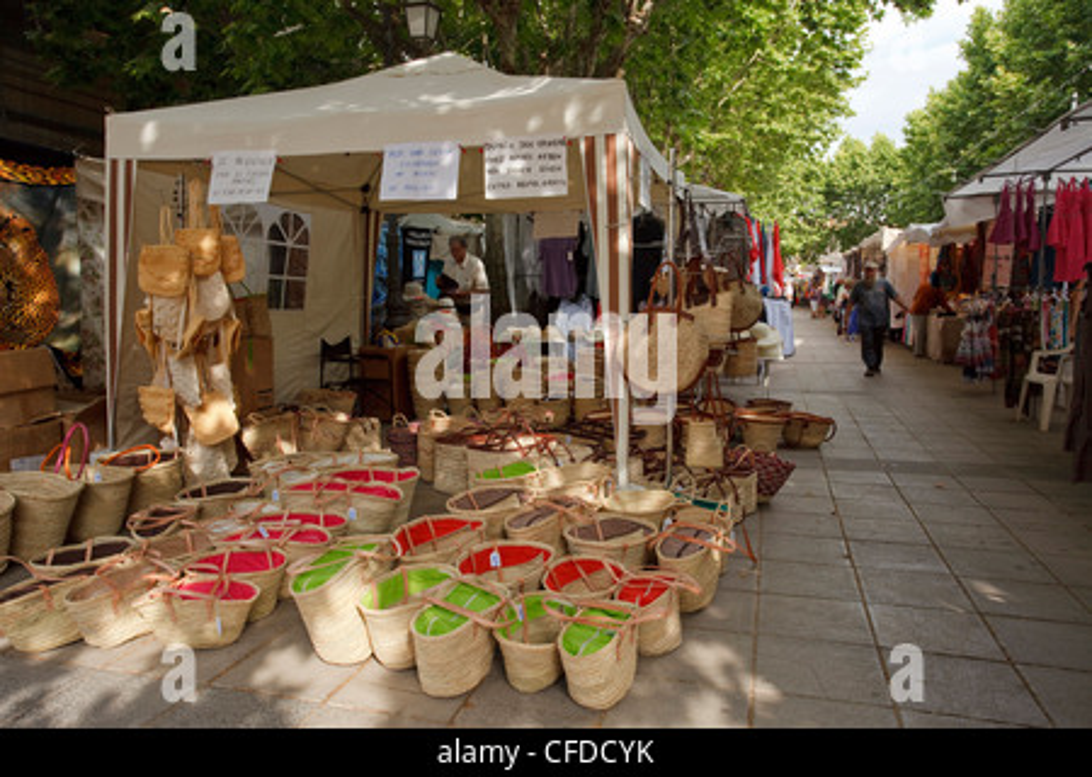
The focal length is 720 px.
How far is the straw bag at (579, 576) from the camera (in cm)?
314.1
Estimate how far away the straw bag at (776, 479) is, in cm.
482.0
